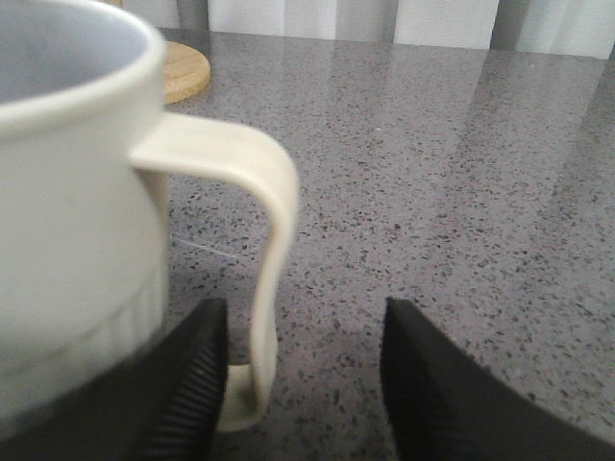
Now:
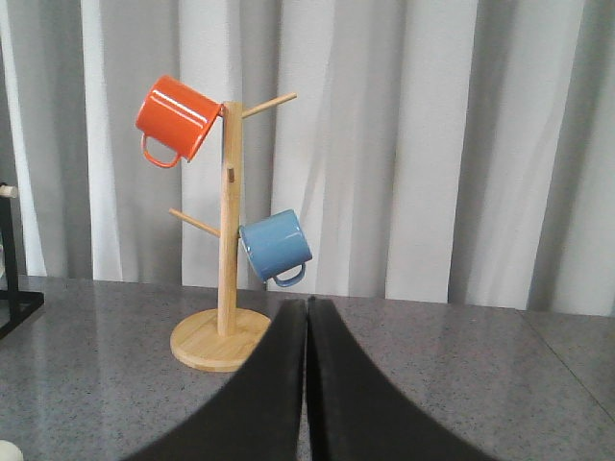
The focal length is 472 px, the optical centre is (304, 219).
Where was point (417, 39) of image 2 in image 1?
out of view
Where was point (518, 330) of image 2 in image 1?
[603, 78]
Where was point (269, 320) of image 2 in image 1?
[197, 52]
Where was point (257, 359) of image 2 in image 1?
on the gripper
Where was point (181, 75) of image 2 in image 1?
out of view
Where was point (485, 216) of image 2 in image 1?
out of view
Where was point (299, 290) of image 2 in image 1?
[258, 30]
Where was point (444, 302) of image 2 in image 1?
[485, 48]
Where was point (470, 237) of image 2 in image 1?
out of view
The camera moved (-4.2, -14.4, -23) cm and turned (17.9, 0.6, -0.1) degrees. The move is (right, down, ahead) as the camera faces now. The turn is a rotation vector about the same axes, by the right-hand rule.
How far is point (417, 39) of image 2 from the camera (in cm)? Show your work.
In image 1: out of view, so can't triangulate
Depth ≈ 62.7 cm
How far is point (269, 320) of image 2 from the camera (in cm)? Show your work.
In image 1: (197, 52)
Lens distortion: small
With the camera's turn undone = (197, 52) rotated by (-17.9, -0.6, 0.1) degrees = (198, 206)
Shift in y = 206 - 320 = -114 px
Pixels from centre = 206 - 219 = -13 px
Depth = (focal length · move down - pixels from centre · move ahead) / shift = (472 · (-14.4) - (-13) · (-23)) / (-114) = (-6796.8 - 299) / (-114) = -7095.8 / (-114) = 62.2 cm
